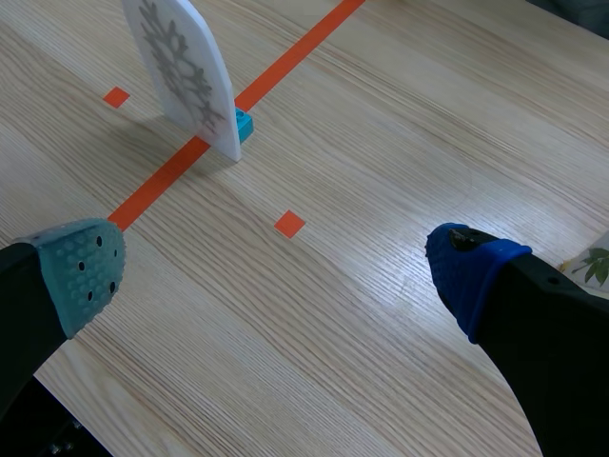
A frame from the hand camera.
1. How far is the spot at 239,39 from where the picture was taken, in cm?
Around 39.6 centimeters
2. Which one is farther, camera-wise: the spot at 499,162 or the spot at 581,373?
The spot at 499,162
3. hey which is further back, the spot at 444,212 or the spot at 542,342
The spot at 444,212
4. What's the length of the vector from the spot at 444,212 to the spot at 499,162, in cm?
Around 8.1 centimeters
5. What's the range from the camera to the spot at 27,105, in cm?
Around 35.3 centimeters
